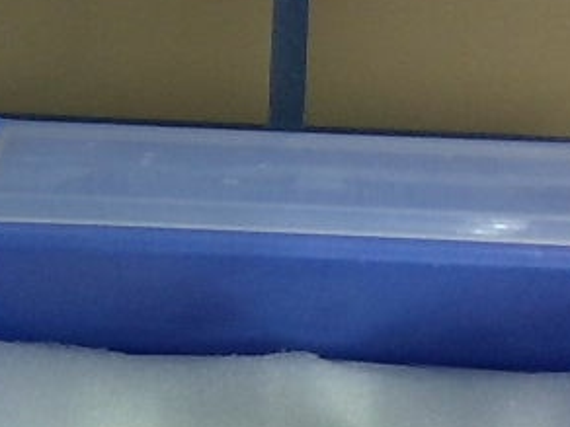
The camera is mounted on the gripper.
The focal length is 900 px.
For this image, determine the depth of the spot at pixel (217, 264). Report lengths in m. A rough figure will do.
0.20 meters
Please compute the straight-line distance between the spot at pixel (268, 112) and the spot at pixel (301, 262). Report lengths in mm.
76 millimeters
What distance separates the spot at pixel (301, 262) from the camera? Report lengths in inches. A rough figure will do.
8 inches
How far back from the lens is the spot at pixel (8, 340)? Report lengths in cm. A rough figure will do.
22 centimeters
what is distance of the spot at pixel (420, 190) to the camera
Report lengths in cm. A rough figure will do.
21 centimeters
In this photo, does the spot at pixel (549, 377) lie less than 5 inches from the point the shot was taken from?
No
